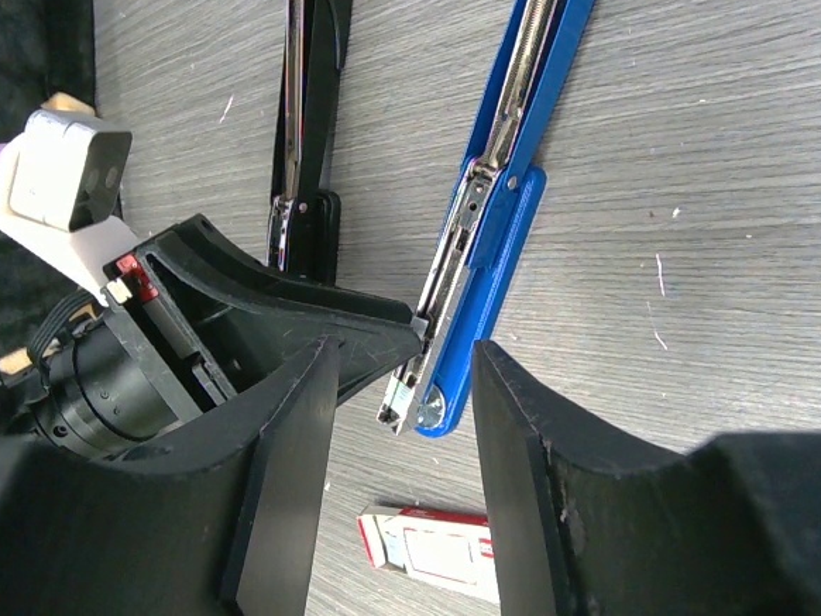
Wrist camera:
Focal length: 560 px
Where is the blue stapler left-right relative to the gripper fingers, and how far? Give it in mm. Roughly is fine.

38 to the right

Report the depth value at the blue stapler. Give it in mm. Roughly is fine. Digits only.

230

